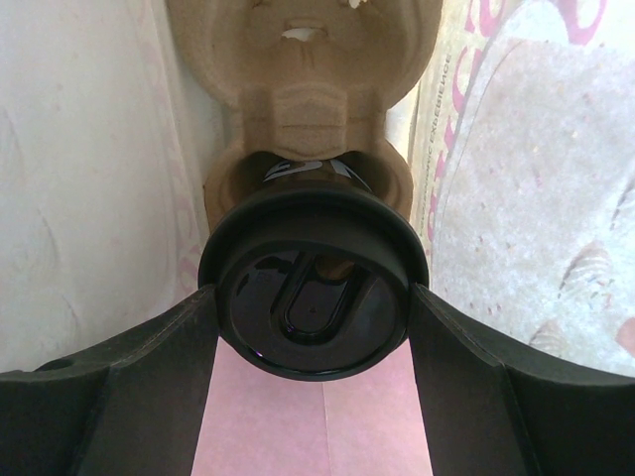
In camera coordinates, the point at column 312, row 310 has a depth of 13.5 centimetres.
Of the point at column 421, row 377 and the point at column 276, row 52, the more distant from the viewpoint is the point at column 276, row 52.
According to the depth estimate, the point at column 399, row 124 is 16.0 centimetres from the camera.
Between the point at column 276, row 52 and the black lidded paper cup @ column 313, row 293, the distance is 8.7 centimetres.
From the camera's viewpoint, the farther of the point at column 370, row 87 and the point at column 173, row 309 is the point at column 370, row 87.
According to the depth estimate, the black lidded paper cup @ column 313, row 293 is 13.1 centimetres from the camera.
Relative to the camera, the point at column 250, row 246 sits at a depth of 11.9 centimetres.
